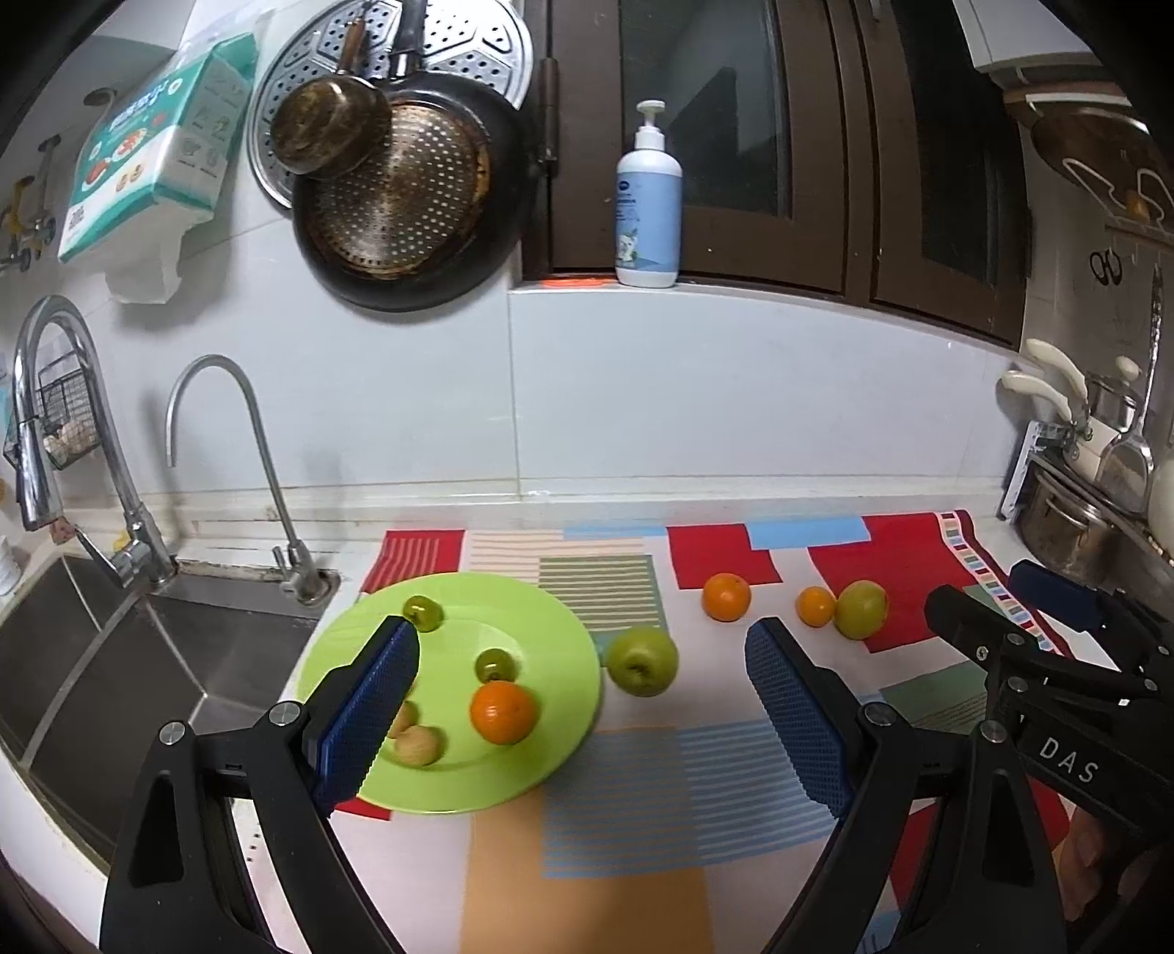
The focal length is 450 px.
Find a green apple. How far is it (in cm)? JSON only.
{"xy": [642, 657], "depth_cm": 27.7}
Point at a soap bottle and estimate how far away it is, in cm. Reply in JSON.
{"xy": [646, 173], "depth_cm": 31.6}
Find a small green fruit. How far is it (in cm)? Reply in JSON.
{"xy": [422, 610], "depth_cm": 33.1}
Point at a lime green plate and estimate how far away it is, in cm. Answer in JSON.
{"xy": [491, 610], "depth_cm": 35.6}
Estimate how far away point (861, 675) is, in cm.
28.9
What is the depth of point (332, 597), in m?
0.39
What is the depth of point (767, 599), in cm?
37.6
